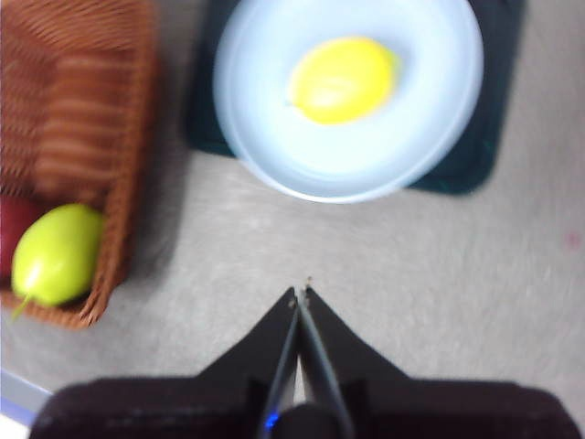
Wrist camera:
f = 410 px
**Question:** To start with the rightmost of the two items in the image, which should the arm pick up, the green apple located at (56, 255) or the lemon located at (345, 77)?
**Answer:** The lemon.

**Question:** Which way could the lemon slide in the image and risk hitting the green apple, right or left?
**Answer:** Left.

**Question:** Suppose the wicker basket located at (79, 70) gets nudged to the right in the picture; would it end up more centred?
**Answer:** Yes.

